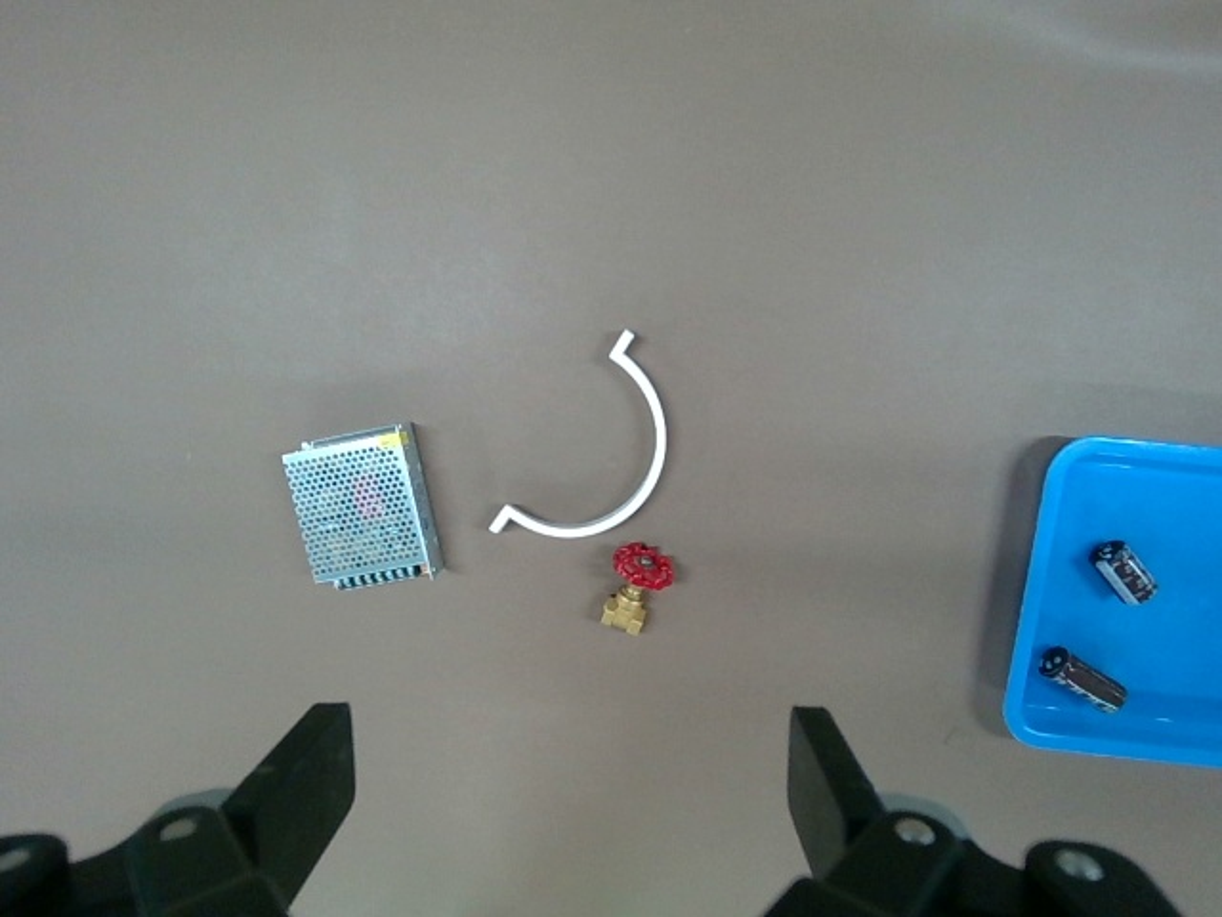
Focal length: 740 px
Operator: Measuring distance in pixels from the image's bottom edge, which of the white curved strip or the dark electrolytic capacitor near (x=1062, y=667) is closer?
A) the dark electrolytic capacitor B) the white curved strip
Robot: A)
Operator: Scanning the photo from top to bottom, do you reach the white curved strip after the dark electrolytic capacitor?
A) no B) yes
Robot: A)
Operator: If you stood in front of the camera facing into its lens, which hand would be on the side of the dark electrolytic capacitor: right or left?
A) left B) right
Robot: A)
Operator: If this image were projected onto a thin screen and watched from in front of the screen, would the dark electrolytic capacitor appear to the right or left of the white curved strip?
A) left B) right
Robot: B)
